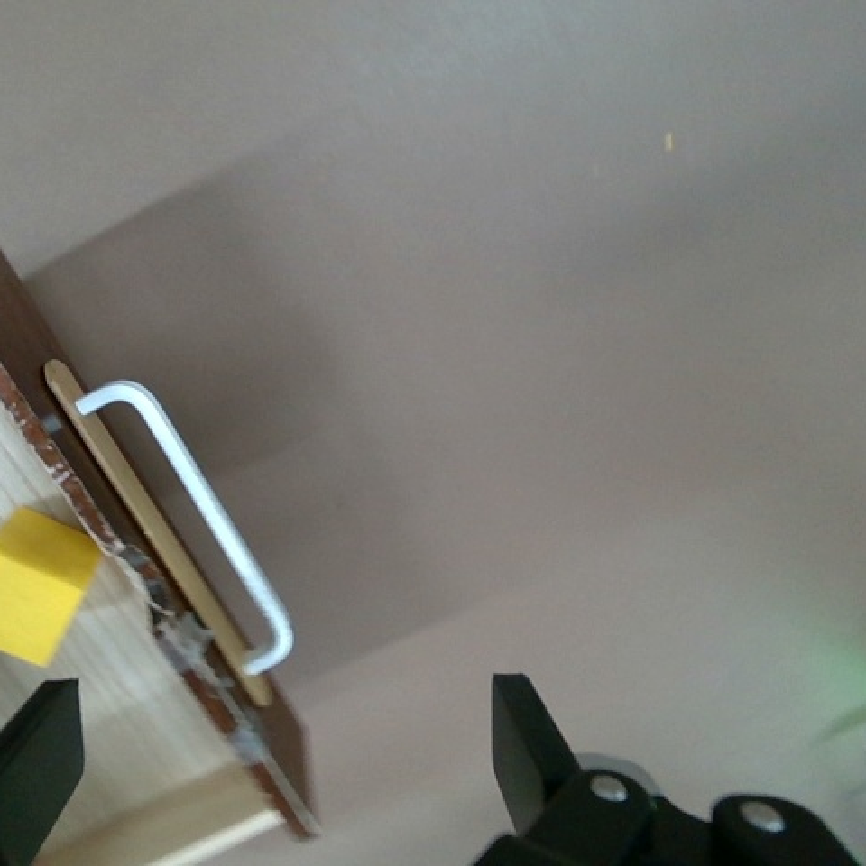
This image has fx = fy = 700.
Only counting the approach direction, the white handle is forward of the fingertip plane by 188 mm.
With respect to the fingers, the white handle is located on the left.
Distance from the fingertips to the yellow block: 195 mm.
